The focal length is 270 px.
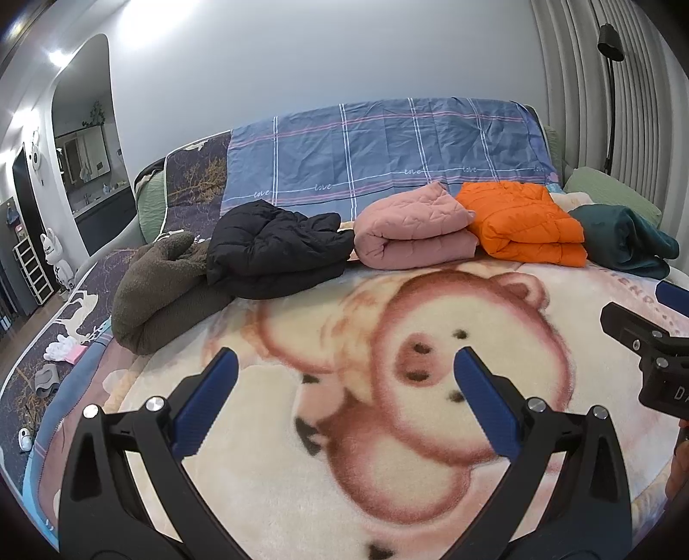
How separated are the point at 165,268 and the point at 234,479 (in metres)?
0.321

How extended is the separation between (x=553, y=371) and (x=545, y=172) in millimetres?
1105

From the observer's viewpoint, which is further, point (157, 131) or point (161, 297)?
point (157, 131)

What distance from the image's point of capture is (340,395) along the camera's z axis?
26.4 centimetres

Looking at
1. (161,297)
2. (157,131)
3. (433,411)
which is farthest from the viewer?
(157,131)

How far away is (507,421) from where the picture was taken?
65 millimetres

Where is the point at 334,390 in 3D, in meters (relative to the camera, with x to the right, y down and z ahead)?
(-0.012, 0.128, 0.271)

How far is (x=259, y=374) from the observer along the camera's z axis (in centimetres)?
29.9

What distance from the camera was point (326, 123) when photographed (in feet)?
3.351

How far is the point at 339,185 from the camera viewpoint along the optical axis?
3.329 ft

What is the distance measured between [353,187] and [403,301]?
2.422ft

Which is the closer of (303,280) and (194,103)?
(303,280)

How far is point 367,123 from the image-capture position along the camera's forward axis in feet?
3.297

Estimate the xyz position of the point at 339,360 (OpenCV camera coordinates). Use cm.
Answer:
(-0.7, 10.4, 30.5)

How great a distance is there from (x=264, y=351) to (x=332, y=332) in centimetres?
9.6

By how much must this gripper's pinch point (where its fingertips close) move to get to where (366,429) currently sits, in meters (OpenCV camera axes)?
(0.020, 0.118, 0.096)

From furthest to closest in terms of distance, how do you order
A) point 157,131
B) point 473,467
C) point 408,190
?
point 157,131, point 408,190, point 473,467

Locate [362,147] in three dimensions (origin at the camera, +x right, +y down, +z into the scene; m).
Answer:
(0.071, -0.522, 1.011)

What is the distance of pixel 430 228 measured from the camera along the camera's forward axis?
422mm

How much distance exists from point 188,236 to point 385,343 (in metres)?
0.467

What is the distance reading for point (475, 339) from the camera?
11.48 inches

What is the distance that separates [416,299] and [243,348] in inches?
10.06

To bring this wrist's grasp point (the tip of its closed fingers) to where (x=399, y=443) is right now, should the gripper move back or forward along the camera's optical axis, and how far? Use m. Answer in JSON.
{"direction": "forward", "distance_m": 0.077}

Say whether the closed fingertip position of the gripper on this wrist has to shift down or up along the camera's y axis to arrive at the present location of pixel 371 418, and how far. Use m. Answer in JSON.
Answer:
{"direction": "down", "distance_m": 0.111}

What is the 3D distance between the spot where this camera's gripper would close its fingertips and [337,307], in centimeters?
25.7

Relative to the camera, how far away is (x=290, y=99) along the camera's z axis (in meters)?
1.059

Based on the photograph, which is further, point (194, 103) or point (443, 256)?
point (194, 103)
